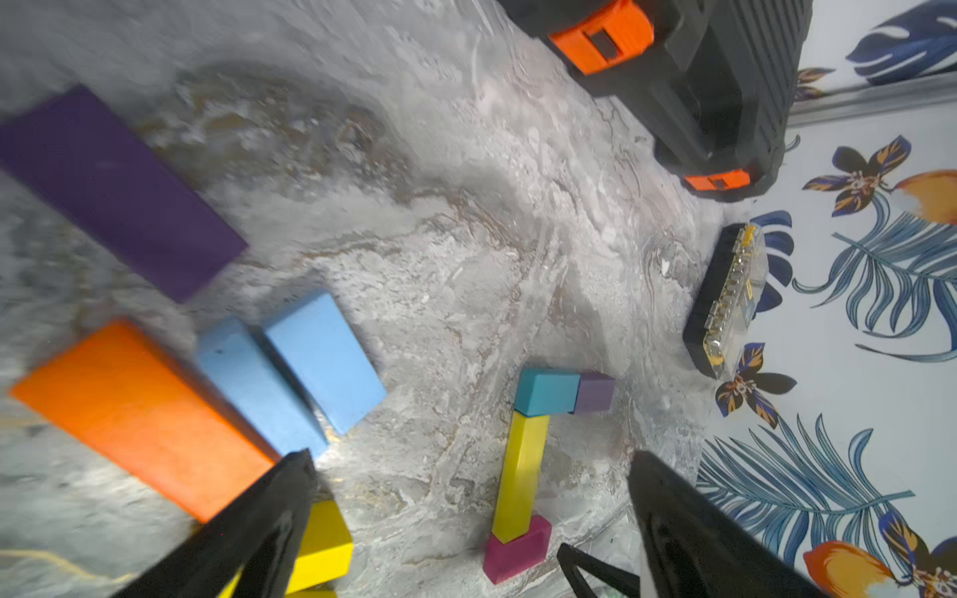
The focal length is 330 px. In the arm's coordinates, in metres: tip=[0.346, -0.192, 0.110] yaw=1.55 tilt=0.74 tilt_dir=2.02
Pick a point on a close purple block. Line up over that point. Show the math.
Close purple block: at (119, 192)
Spot straight below the gripper: (361, 375)
Offset right in the picture ≈ -0.071 m
Offset up in the picture ≈ 0.076 m
Picture right, in the arm's axes = (cos(yaw), sin(yaw)) = (cos(1.55), sin(1.55)) = (0.021, 1.000)
Picture up, in the arm's axes = (-sin(yaw), cos(yaw)) = (-1.000, 0.021)
Move = offset right × picture right + offset up × picture up = -0.071 × (0.021, 1.000) + 0.076 × (-1.000, 0.021) = (-0.077, -0.069) m
Goal = tip + move = (0.346, -0.192) + (-0.077, -0.069) = (0.269, -0.261) m
Distance to move = √((-0.077)² + (-0.069)²) = 0.103 m
Lined up to begin with (within 0.02 m)? 0.103 ≥ 0.02, so no
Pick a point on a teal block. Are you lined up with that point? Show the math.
Teal block: at (546, 392)
Spot straight below the gripper: (361, 375)
Offset right in the picture ≈ 0.139 m
Offset up in the picture ≈ -0.051 m
Picture right, in the arm's axes = (cos(yaw), sin(yaw)) = (cos(1.55), sin(1.55)) = (0.021, 1.000)
Picture up, in the arm's axes = (-sin(yaw), cos(yaw)) = (-1.000, 0.021)
Move = offset right × picture right + offset up × picture up = 0.139 × (0.021, 1.000) + (-0.051) × (-1.000, 0.021) = (0.054, 0.138) m
Goal = tip + move = (0.346, -0.192) + (0.054, 0.138) = (0.400, -0.054) m
Distance to move = √(0.054² + 0.138²) = 0.148 m
Lined up (within 0.02 m)? 0.148 ≥ 0.02, so no
